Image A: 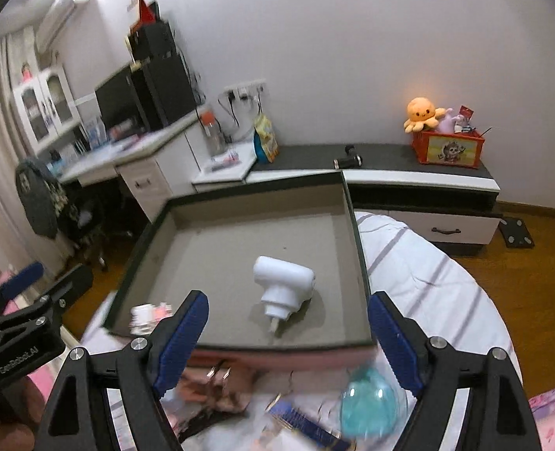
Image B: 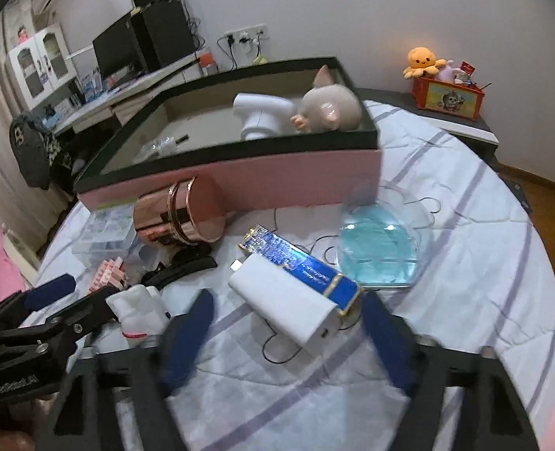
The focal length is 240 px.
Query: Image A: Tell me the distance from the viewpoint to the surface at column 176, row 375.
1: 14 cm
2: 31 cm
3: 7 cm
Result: 3
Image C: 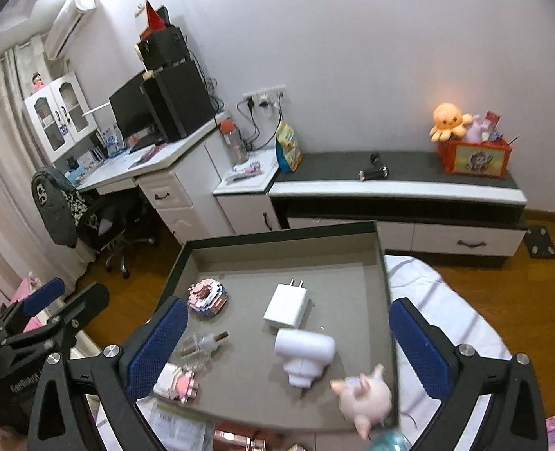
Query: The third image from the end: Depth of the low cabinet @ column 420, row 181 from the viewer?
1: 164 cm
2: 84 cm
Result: 2
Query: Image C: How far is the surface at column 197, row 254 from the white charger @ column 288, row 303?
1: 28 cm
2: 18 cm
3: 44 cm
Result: 2
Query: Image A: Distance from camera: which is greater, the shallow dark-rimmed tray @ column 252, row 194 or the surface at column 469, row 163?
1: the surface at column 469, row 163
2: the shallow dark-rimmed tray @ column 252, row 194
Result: 1
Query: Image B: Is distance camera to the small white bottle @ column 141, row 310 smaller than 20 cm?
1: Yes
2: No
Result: 1
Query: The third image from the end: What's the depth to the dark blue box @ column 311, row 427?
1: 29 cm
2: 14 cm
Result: 2
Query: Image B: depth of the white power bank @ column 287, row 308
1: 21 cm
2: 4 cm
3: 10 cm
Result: 3
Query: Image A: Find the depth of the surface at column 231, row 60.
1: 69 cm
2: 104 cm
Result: 2
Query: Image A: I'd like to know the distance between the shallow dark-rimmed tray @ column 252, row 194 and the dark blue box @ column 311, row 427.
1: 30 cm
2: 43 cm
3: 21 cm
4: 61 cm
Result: 1
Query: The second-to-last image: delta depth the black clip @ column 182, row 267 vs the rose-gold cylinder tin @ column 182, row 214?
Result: 2 cm.
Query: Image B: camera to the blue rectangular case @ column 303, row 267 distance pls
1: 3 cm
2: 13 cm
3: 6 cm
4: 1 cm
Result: 2
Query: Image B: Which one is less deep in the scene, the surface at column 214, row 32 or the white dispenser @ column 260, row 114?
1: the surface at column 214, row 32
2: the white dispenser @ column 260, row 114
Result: 2
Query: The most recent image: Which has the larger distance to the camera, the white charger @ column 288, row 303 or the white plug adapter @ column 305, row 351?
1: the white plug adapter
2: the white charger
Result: 2
